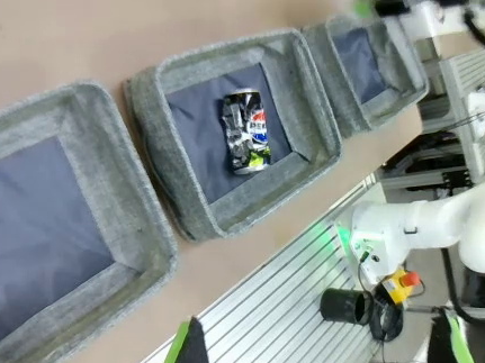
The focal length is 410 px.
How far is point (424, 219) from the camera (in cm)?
88.5
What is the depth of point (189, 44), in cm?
52.2
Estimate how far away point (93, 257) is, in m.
0.418
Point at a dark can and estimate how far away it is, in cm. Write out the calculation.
Position in the image: (243, 114)
Edge pixels: (239, 91), (253, 172)
Size in pixels = √((253 - 239)² + (172 - 91)²) = 82 px
Physical size ≈ 11.3 cm
Distance from the camera = focal length × physical size / size in pixels = 410 × 11.3 / 82 = 56.5 cm
